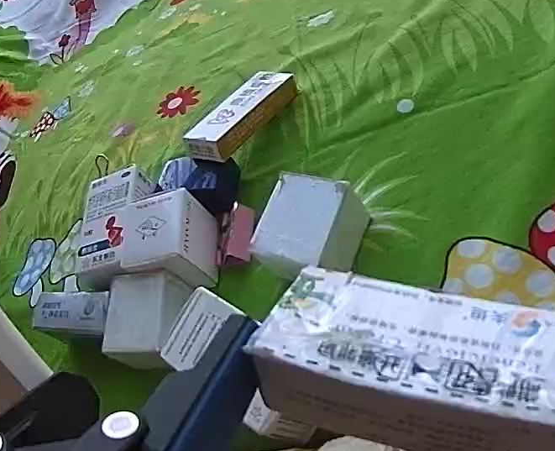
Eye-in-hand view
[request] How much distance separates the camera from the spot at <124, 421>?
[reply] About 0.087 m from the camera.
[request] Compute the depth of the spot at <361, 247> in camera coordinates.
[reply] Maybe 0.261 m.
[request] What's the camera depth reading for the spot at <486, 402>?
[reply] 0.090 m or so.
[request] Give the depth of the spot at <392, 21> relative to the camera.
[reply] Somewhere near 0.334 m.
